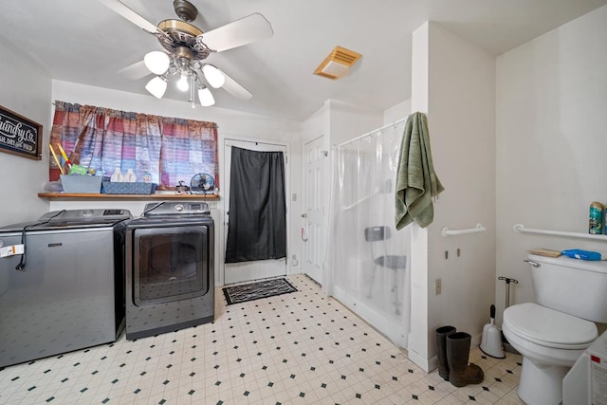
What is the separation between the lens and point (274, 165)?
330 centimetres

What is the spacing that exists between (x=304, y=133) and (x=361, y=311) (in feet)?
8.54

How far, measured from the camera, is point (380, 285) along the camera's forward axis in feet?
6.67

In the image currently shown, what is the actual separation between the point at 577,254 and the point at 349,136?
86.6 inches

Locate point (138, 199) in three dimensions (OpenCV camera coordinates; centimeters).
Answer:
(-195, -3, 258)

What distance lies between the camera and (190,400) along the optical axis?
130cm

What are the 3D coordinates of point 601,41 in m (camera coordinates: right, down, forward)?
(1.98, -1.07, 1.44)

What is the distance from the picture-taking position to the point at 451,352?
1.39 metres

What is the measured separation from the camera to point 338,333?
1960 mm

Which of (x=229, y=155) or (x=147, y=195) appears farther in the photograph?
(x=229, y=155)

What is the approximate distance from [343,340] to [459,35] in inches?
104

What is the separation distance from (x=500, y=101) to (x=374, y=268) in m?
1.87

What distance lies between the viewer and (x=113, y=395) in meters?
1.34

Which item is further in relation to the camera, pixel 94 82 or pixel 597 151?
pixel 94 82

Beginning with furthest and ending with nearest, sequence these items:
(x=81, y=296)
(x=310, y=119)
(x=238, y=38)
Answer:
(x=310, y=119) → (x=81, y=296) → (x=238, y=38)

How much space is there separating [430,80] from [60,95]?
359 centimetres

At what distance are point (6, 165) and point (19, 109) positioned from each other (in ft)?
1.72

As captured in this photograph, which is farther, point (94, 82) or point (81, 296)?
point (94, 82)

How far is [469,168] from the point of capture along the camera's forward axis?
177 centimetres

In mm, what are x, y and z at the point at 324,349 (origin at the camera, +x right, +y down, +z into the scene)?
(172, 1184, 1751)

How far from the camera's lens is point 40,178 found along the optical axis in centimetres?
212

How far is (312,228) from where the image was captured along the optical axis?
326cm

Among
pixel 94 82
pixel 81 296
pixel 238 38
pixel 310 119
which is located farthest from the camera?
pixel 310 119
